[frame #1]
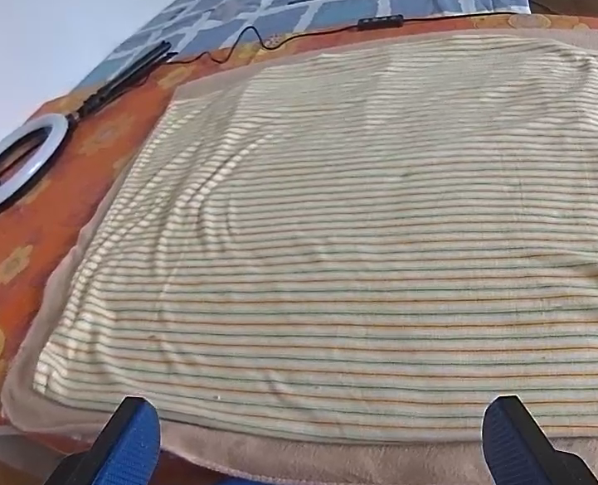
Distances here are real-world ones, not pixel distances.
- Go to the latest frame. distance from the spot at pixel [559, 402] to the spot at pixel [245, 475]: 0.195 m
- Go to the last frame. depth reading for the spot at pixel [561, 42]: 0.507 m
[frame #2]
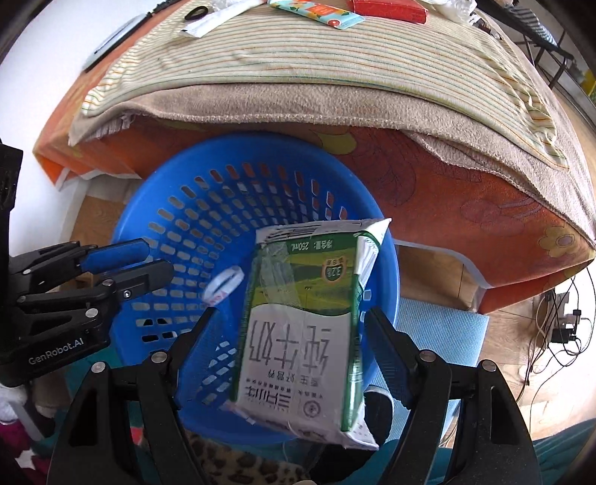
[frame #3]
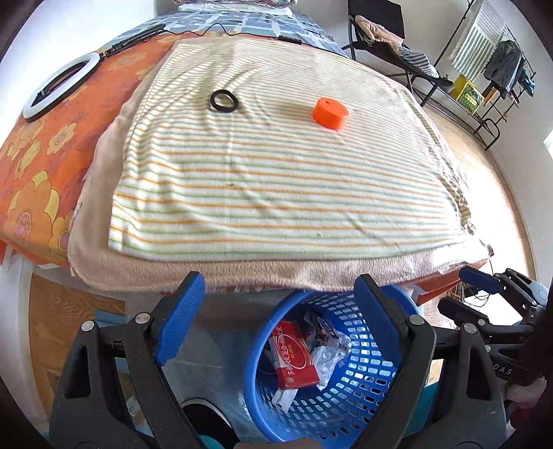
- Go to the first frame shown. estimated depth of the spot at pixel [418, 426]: 0.271 m
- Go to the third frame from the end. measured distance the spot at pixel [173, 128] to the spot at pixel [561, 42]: 0.484 m
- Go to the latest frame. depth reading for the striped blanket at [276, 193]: 0.191 m
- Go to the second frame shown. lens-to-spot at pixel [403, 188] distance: 0.163 m
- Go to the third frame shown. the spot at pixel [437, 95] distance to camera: 1.476 m
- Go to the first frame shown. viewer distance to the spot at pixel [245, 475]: 0.294 m
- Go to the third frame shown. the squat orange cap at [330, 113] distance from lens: 0.234 m
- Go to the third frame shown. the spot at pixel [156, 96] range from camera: 0.217 m
